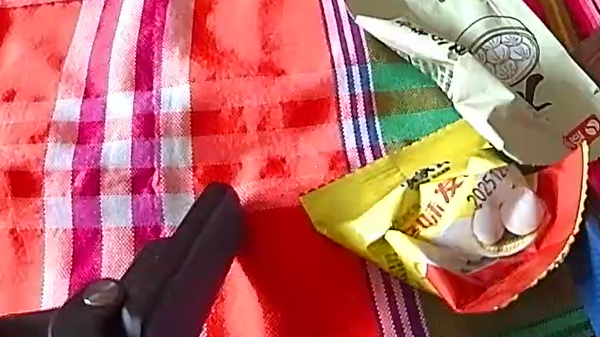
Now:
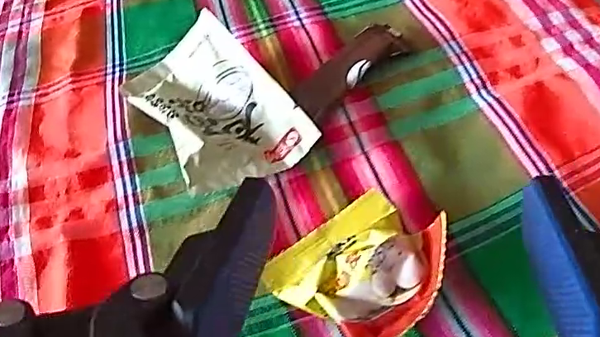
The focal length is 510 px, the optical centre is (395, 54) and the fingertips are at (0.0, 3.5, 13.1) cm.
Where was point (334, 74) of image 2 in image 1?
out of view
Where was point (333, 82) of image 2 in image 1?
out of view
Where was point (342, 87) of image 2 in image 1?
out of view
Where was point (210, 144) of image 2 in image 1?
[518, 100]
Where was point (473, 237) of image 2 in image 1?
out of view
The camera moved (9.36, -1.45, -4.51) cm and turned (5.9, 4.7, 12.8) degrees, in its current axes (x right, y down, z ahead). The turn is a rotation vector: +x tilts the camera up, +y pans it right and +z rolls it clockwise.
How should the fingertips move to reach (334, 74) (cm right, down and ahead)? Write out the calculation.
In image 1: out of view, so can't triangulate
Depth by eye ≈ 21.3 cm
Right of the camera = (x - centre x) · depth / focal length = (334 - 395) · 21.3 / 510 = -2.5 cm
Down from the camera = (y - centre y) · depth / focal length = (74 - 54) · 21.3 / 510 = 0.8 cm
From the fingertips = (right, down, depth) - fingertips = (-2.5, 0.8, 21.3) - (0.0, 3.5, 13.1) = (-2.5, -2.7, 8.2) cm
Between the fingers? no
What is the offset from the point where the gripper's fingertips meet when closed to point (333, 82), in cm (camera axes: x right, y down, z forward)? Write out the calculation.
In image 1: out of view, so can't triangulate
Depth by eye ≈ 21.1 cm
Right of the camera = (x - centre x) · depth / focal length = (333 - 395) · 21.1 / 510 = -2.6 cm
Down from the camera = (y - centre y) · depth / focal length = (82 - 54) · 21.1 / 510 = 1.2 cm
From the fingertips = (right, down, depth) - fingertips = (-2.6, 1.2, 21.1) - (0.0, 3.5, 13.1) = (-2.6, -2.3, 8.0) cm
Between the fingers? no
